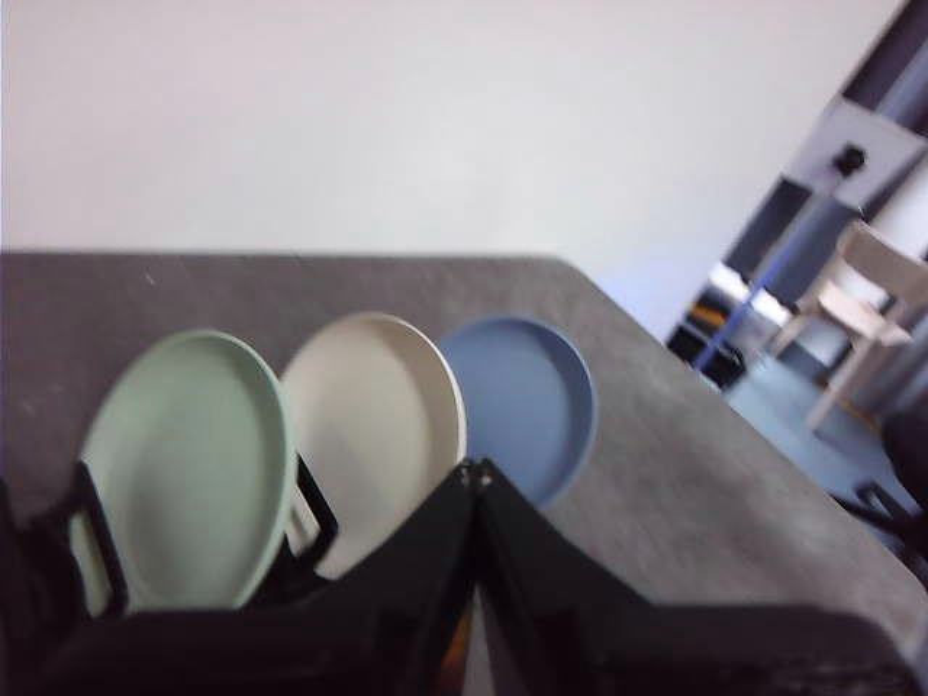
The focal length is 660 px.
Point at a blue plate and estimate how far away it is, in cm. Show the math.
Location: (524, 376)
Opposite edges: (503, 316), (552, 499)
Apparent span = √((552 - 503)² + (499 - 316)²) = 189 px
Actual span ≈ 17.9 cm
Depth = focal length × actual span / apparent span = 660 × 17.9 / 189 = 62.5 cm
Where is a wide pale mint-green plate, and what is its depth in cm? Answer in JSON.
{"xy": [189, 456], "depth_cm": 43.8}
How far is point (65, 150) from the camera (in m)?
0.65
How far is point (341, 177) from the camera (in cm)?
85.6
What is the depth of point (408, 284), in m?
0.95
